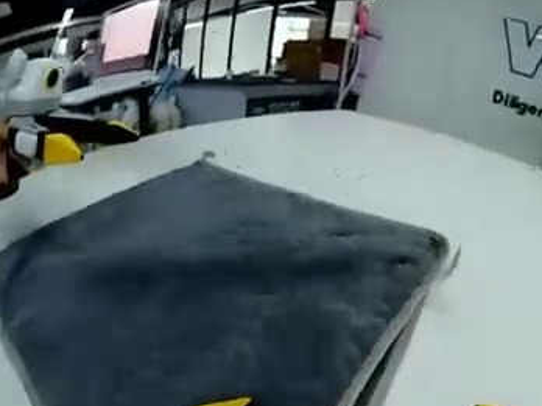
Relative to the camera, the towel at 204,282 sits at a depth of 0.225 m.
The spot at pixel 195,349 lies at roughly 0.170 m from the camera.
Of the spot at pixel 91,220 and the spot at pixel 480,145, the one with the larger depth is the spot at pixel 480,145.
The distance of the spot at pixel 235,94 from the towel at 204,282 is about 2.221 m.
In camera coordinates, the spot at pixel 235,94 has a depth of 2.272 m.
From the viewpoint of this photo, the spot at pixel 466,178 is 0.520 m away.
